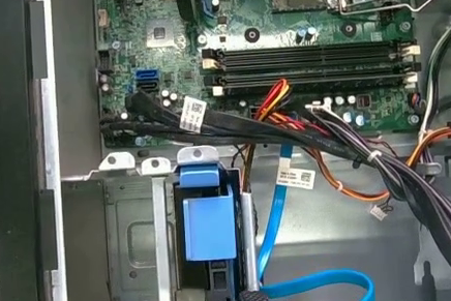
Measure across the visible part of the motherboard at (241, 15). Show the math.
Physical size: about 24.4 cm
Edge pixels: (96, 15), (412, 15)
Apparent size = 412 - 96 = 316 px
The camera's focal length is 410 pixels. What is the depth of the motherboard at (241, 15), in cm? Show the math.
Distance = focal length * physical size / apparent size = 410 * 24.4 / 316 = 31.7 cm
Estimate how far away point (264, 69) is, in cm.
30.7
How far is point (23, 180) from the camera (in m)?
0.16
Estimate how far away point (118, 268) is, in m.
0.33
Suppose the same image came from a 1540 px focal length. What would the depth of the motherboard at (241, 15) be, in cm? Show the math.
Distance = focal length * physical size / apparent size = 1540 * 24.4 / 316 = 118.9 cm
